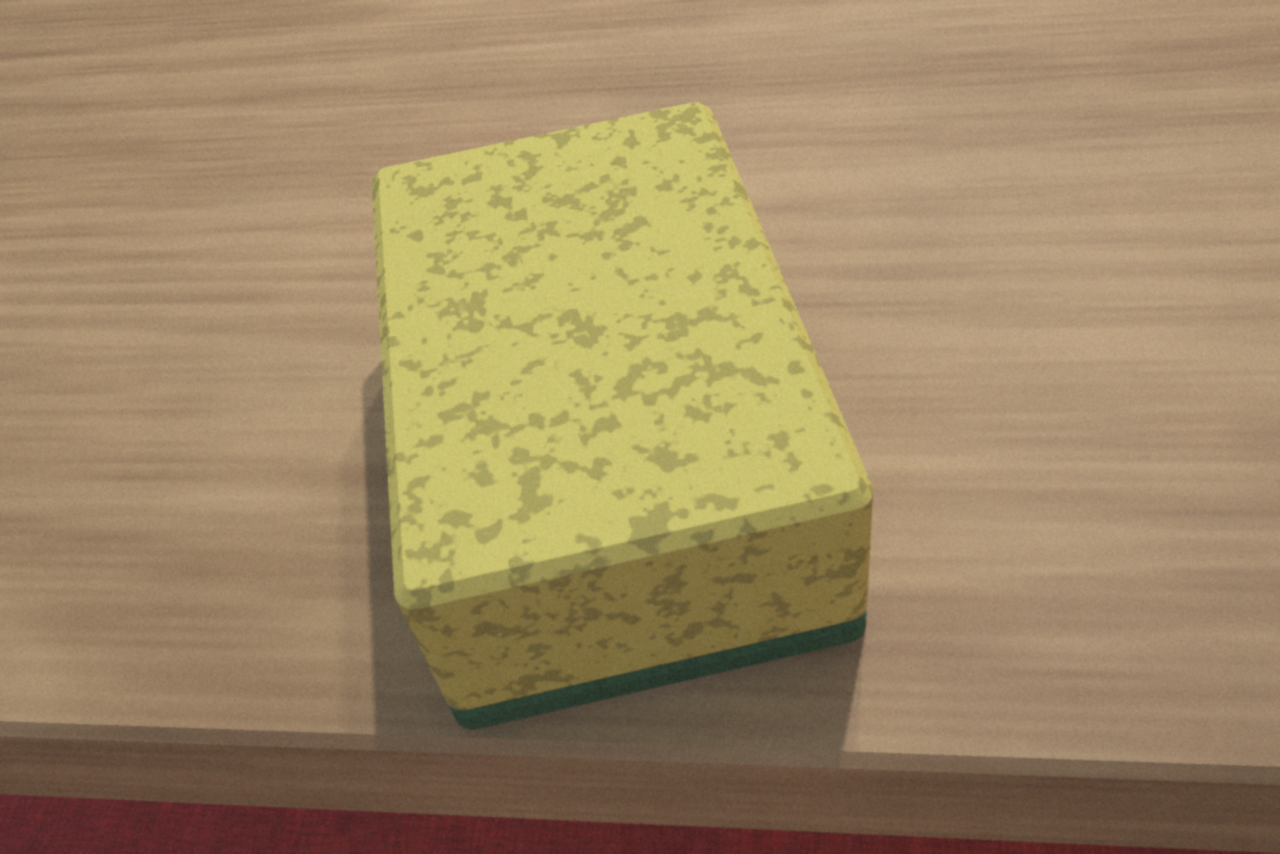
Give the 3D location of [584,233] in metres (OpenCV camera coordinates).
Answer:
(-0.010, -0.036, 0.217)

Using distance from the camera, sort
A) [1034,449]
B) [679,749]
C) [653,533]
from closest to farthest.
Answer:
[653,533]
[679,749]
[1034,449]

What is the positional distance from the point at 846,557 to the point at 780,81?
0.178 metres

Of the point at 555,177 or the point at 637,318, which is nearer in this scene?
the point at 637,318

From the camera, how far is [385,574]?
22.0 cm

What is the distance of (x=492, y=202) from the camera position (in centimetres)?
22.7

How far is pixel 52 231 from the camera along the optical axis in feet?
1.012

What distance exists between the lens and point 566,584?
0.170 meters

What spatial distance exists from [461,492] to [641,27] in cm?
21.0

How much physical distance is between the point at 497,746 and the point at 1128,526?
0.387 feet

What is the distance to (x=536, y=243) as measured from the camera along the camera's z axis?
217 mm

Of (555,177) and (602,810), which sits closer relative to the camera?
(602,810)

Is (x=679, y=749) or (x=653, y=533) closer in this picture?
(x=653, y=533)

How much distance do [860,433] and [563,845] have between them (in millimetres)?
787

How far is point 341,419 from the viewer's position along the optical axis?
9.80 inches

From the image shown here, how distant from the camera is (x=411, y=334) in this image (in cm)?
20.4

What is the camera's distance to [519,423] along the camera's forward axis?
18.7 cm

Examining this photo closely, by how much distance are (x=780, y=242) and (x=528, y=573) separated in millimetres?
131

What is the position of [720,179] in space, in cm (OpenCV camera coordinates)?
(1.5, -4.8, 22.3)

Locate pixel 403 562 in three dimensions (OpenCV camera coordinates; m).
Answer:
(-0.035, 0.020, 0.171)

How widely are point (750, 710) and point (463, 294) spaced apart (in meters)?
0.089

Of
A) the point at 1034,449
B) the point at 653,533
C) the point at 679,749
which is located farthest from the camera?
the point at 1034,449

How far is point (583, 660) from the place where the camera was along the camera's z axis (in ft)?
0.609
